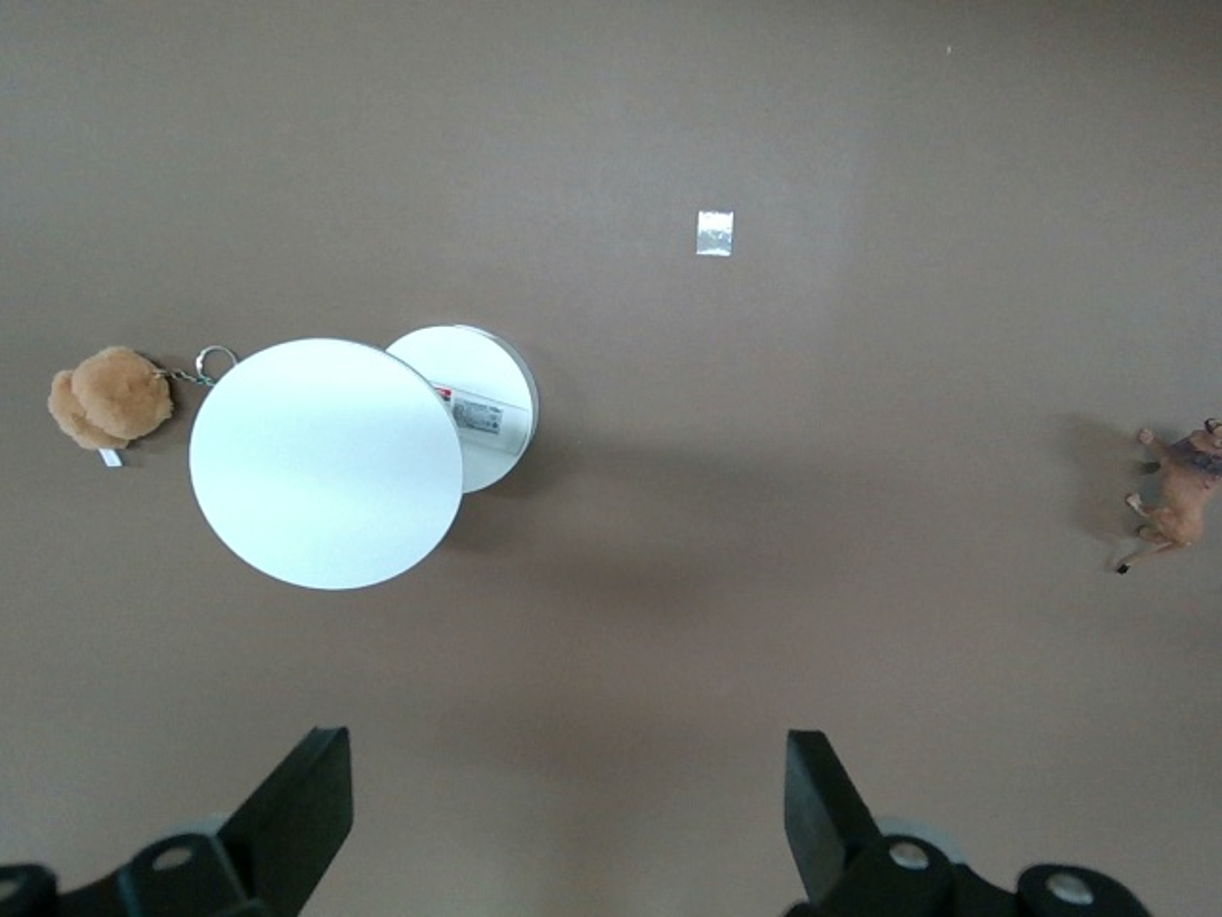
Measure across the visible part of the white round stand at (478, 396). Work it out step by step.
Actual size: about 10.5 cm
Edge pixels: (441, 327), (514, 463)
Apparent size = sqrt((514 - 441)^2 + (463 - 327)^2) = 154 px
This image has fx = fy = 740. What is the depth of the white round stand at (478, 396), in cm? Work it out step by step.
Depth = focal length * actual size / apparent size = 740 * 10.5 / 154 = 50.5 cm
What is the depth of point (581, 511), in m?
0.56
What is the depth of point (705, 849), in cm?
62.1
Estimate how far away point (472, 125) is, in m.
0.50
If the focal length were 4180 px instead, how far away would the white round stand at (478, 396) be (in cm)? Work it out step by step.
Depth = focal length * actual size / apparent size = 4180 * 10.5 / 154 = 285.0 cm
